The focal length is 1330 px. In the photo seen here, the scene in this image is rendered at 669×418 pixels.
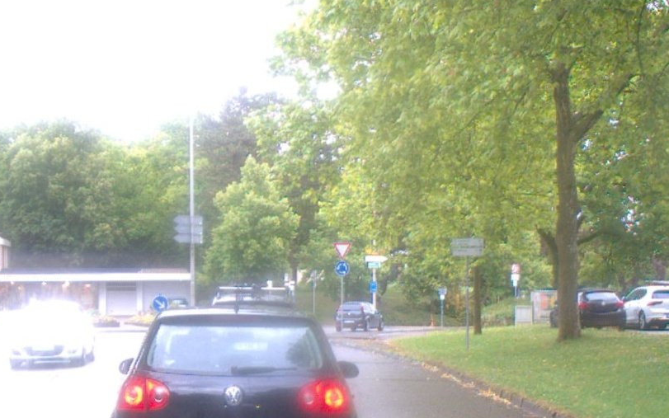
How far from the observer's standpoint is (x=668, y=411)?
16663mm

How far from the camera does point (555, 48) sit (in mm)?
30416

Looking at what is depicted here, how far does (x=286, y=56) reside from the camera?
32.3 m

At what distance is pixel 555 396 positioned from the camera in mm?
19894

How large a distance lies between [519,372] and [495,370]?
1.63ft

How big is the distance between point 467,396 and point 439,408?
3.05 m

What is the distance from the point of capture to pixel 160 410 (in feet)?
27.4

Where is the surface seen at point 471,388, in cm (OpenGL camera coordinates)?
(262, -329, -2559)

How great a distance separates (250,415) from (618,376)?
1562 cm

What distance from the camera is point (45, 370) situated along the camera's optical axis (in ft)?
96.0

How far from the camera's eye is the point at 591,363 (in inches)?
1090

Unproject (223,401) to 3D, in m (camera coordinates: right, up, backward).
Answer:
(-0.70, -1.15, -8.30)

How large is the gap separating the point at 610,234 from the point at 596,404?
1880 inches

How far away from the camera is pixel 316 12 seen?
1036 inches

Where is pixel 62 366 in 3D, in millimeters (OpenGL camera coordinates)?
(-6434, -3528, -30986)

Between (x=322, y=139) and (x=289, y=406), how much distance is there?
22.5 m

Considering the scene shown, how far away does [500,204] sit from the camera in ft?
132
